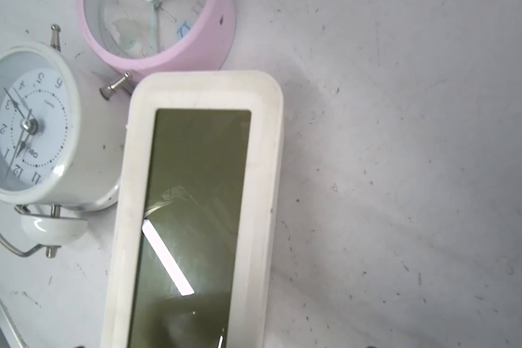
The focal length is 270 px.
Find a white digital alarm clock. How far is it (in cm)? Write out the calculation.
Pixel: (204, 143)
Edge pixels: (114, 239), (270, 257)
Apparent size = √((270 - 114)² + (257 - 239)²) = 157 px
Actual size ≈ 6.8 cm
Depth = focal length × actual size / apparent size = 270 × 6.8 / 157 = 11.7 cm
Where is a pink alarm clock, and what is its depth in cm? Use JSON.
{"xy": [156, 15], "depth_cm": 15.2}
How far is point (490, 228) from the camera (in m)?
0.13
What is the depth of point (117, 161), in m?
0.15
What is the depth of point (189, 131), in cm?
11.7
